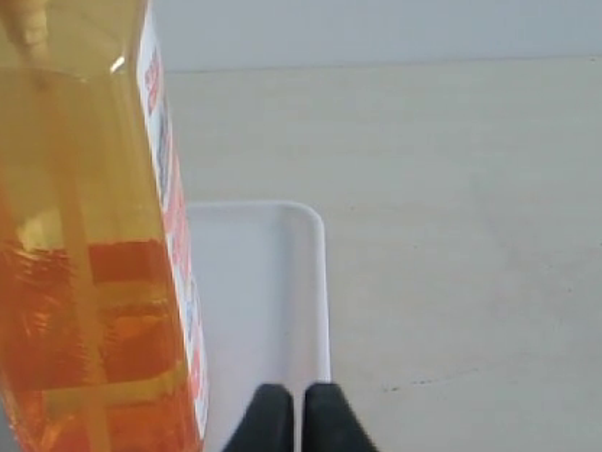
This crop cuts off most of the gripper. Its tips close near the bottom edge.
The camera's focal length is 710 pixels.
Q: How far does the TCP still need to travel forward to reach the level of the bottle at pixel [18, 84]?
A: It's 0.101 metres.
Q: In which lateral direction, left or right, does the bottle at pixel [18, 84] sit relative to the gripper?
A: Left, I think.
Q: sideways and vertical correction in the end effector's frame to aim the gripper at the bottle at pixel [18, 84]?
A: Go 0.078 metres to the left and 0.043 metres up.
